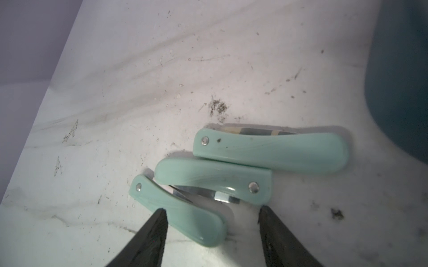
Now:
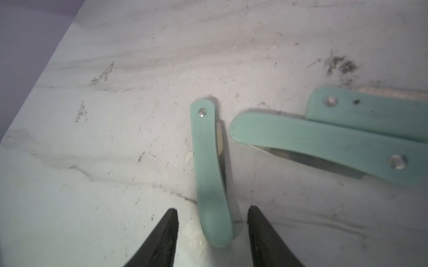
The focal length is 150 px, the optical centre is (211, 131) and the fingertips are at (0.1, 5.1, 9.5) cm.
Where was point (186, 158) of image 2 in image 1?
[128, 196]
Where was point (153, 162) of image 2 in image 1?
[107, 203]
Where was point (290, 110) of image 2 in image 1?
[189, 147]
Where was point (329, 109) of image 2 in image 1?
[204, 147]
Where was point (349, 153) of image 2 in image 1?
[226, 184]
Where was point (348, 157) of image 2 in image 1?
[226, 187]
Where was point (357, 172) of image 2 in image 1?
[235, 199]
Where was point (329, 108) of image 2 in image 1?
[204, 146]
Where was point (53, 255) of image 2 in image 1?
out of view
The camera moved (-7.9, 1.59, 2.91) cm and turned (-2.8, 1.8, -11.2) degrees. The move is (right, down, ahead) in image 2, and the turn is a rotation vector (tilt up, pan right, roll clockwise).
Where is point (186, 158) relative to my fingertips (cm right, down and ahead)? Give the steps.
Match in image 1: (128, 196)
Lens distortion: small
Corrected for the turn = (128, 196) rotated by (2.8, -1.8, 11.2) degrees = (113, 171)
Disparity in x = 113 - 186 = -73 px
Pixels from centre = 113 - 211 = -98 px
Depth = (focal length × move right - pixels from centre × move ahead) / disparity = (150 × (-7.9) - (-98) × 2.91) / (-73) = (-1185 - (-285.18)) / (-73) = -899.82 / (-73) = 12.3 cm
Right of the camera = (x - centre x) × depth / focal length = (186 - 211) × 12.3 / 150 = -2.0 cm
Down from the camera = (y - centre y) × depth / focal length = (158 - 131) × 12.3 / 150 = 2.2 cm
From the fingertips = (right, down, depth) - fingertips = (-2.0, 2.2, 12.3) - (0.1, 5.1, 9.5) = (-2.1, -2.9, 2.8) cm
Between the fingers? no
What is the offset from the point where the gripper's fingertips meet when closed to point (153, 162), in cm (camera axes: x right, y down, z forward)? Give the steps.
Match in image 1: (107, 203)
Lens distortion: small
Corrected for the turn = (107, 203) rotated by (2.8, -1.8, 11.2) degrees = (90, 174)
Disparity in x = 90 - 153 = -63 px
Pixels from centre = 90 - 211 = -121 px
Depth = (focal length × move right - pixels from centre × move ahead) / disparity = (150 × (-7.9) - (-121) × 2.91) / (-63) = (-1185 - (-352.11)) / (-63) = -832.89 / (-63) = 13.2 cm
Right of the camera ≈ -5.0 cm
Down from the camera ≈ 2.5 cm
From the fingertips = (right, down, depth) - fingertips = (-5.0, 2.5, 13.2) - (0.1, 5.1, 9.5) = (-5.1, -2.6, 3.7) cm
Between the fingers? no
